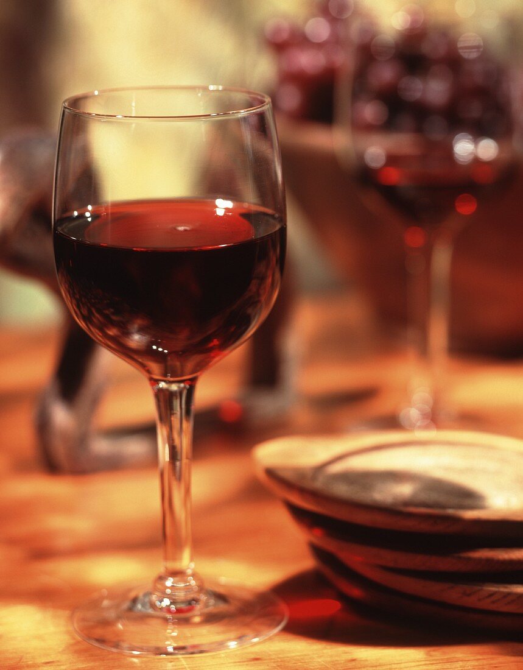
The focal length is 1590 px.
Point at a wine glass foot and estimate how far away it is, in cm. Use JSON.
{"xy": [179, 631], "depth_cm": 52.1}
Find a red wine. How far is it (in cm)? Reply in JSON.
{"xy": [171, 277], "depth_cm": 49.7}
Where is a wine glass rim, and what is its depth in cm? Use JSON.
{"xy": [209, 88], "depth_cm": 52.6}
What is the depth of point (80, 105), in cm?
52.2
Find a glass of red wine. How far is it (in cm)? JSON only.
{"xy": [169, 307], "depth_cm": 50.0}
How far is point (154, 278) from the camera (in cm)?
49.7
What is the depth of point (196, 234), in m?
0.507
